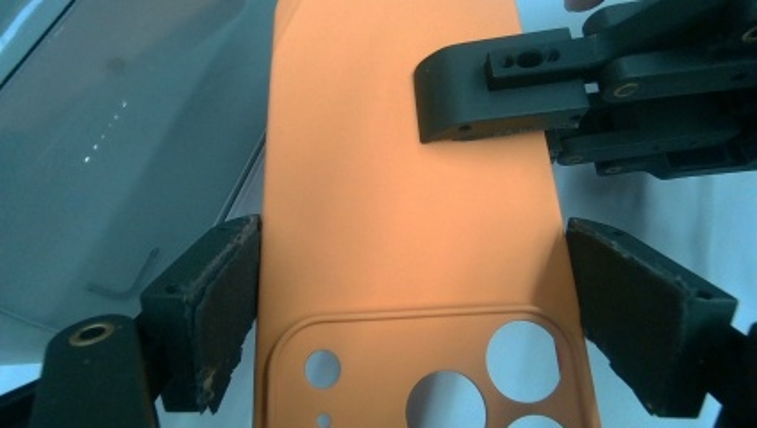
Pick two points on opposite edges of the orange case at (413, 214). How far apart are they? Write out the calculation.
Physical size: about 6.8 cm
Endpoints: (265, 214), (559, 214)
Size in the image = 559 - 265 = 294 px
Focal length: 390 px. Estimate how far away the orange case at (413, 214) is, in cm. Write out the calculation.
Distance = focal length * physical size / size in the image = 390 * 6.8 / 294 = 9.0 cm
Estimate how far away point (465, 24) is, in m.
0.103
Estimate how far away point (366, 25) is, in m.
0.103
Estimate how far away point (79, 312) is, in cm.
14.4
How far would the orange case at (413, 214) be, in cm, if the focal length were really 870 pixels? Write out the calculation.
Distance = focal length * physical size / size in the image = 870 * 6.8 / 294 = 20.1 cm
